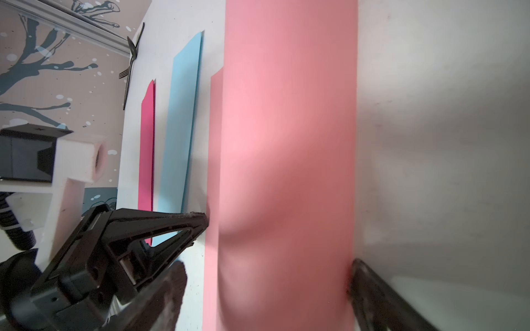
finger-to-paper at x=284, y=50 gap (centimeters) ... 10
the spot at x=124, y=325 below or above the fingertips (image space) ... below
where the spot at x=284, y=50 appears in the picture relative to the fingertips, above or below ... above
